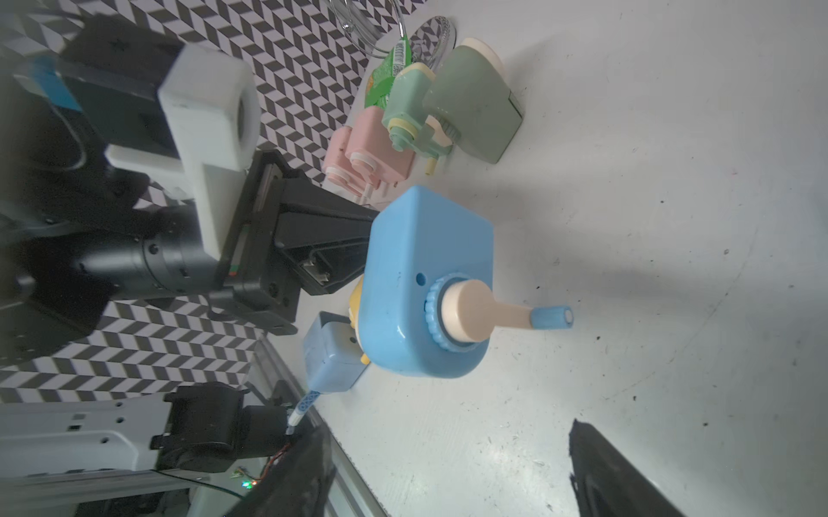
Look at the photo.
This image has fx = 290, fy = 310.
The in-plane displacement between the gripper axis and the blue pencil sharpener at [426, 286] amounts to 5 millimetres left and 24 millimetres up.
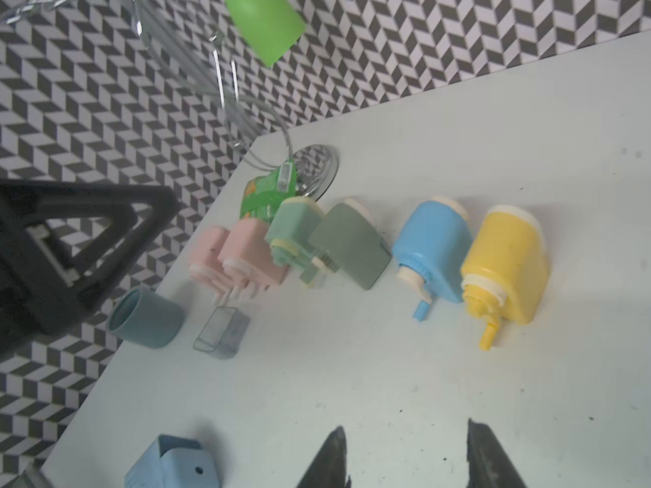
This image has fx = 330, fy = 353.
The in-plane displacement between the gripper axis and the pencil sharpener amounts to 191 millimetres left and 232 millimetres down.
